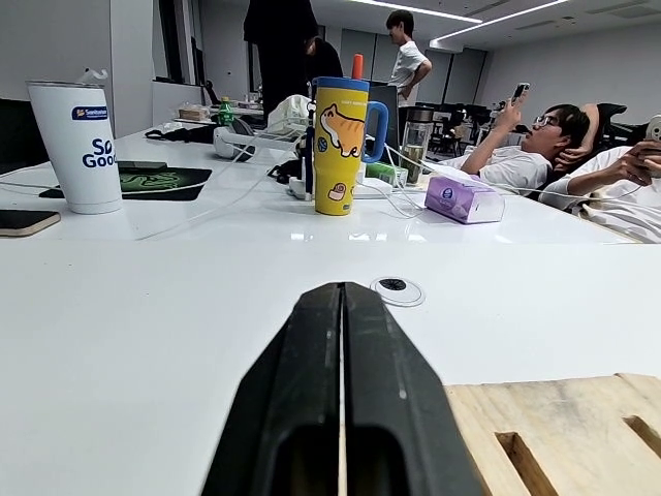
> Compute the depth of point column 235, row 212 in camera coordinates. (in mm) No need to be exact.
The depth is 525 mm.
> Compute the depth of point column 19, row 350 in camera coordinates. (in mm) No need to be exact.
The depth is 217 mm.
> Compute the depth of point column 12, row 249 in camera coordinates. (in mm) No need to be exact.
The depth is 343 mm.
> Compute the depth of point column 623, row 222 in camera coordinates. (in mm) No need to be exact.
The depth is 995 mm.
